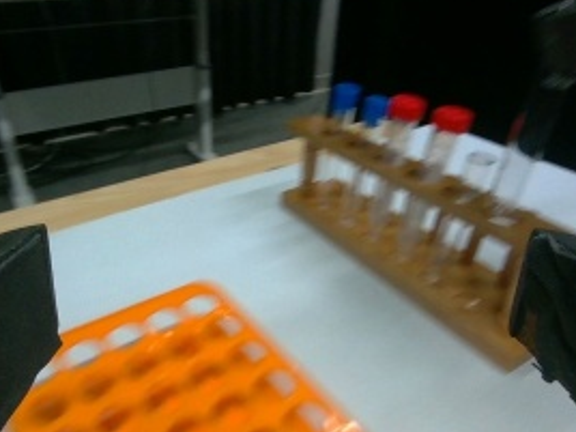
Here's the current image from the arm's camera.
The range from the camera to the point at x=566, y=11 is 0.204m.
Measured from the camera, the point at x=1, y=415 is 0.067m away.
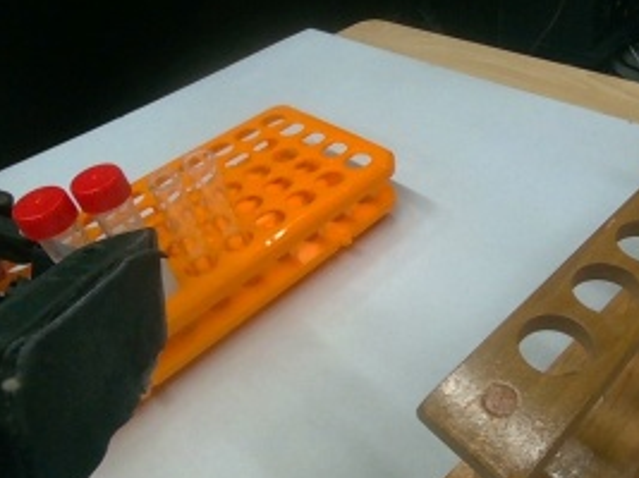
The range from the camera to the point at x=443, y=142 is 0.399m.
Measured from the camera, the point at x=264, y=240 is 0.281m away.
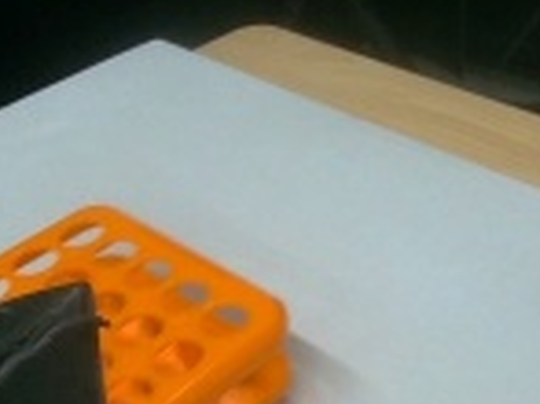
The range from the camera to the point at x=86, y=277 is 0.335m.
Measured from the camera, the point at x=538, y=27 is 1.560m away.
